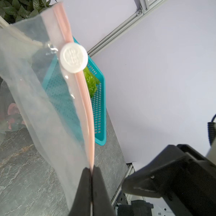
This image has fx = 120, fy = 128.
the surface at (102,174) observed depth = 0.512 metres.
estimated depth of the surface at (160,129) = 0.715 metres.
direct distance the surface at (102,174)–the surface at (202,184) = 0.450 metres.
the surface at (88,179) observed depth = 0.079 metres.
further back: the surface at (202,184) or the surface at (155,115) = The surface at (155,115).
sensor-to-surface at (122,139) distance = 0.791 metres.
